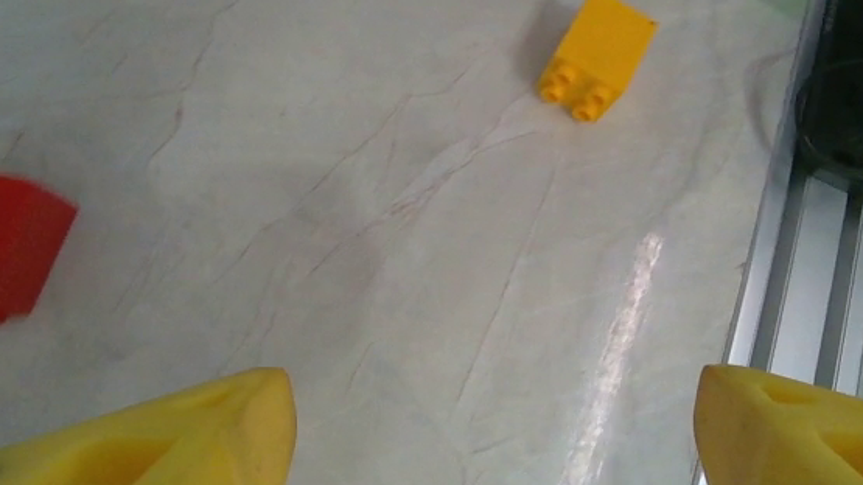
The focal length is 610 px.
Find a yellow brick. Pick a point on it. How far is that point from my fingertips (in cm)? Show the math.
Where the fingertips would meet: at (494, 400), depth ≈ 9.3 cm
Yellow brick: at (596, 55), depth ≈ 24.3 cm
Forward = object depth - fingertip depth = 24.3 - 9.3 = 15.0 cm
Right of the fingertips ≈ 4.2 cm
Down from the fingertips ≈ -8.1 cm
Straight-line distance = √(forward² + right² + down²) = √(15.0² + 4.2² + (-8.1)²) = 17.6 cm
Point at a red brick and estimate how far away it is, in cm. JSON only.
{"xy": [28, 243], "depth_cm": 19.4}
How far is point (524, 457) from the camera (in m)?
0.219
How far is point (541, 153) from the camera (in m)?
0.259
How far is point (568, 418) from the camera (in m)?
0.226
